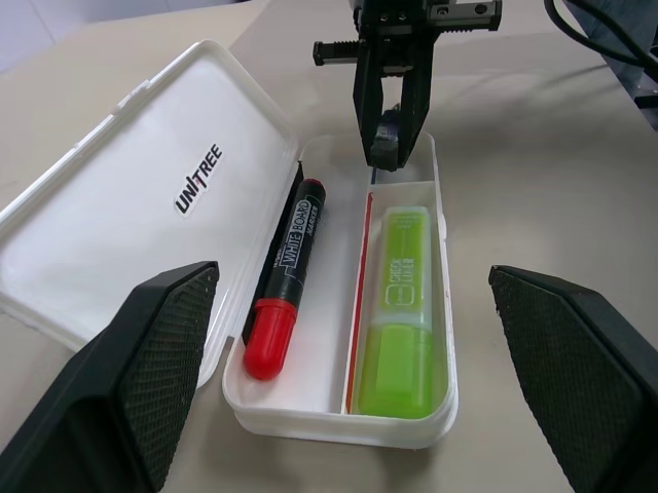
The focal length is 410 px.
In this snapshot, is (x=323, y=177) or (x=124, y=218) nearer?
(x=124, y=218)

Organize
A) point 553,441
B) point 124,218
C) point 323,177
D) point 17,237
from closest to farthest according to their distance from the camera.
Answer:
1. point 553,441
2. point 17,237
3. point 124,218
4. point 323,177

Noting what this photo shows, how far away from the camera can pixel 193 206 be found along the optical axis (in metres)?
0.177

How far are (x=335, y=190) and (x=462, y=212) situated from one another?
2.91 inches

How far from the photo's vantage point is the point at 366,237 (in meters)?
0.202

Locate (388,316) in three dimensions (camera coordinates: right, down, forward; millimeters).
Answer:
(23, 26, 153)

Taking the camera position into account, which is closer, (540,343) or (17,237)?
(540,343)

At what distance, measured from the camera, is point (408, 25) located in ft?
0.681

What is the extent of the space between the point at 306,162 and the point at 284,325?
0.133 metres

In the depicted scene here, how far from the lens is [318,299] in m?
0.187

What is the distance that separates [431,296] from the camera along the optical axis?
166 millimetres

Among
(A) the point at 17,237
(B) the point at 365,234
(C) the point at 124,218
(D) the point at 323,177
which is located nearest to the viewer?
(A) the point at 17,237

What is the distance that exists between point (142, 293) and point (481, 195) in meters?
0.192

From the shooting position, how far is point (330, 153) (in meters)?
0.270

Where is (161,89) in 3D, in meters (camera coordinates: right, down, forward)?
(-0.077, -0.074, 0.186)

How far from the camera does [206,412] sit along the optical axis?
0.160m

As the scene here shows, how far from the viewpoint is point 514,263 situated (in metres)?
0.185

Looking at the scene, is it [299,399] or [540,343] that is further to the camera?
[299,399]

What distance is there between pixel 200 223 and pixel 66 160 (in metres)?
0.057

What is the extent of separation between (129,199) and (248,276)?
0.193ft

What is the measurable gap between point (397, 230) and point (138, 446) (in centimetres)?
14.4

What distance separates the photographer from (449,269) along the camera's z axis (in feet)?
0.621

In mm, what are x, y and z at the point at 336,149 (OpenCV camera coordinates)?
(6, -66, 271)
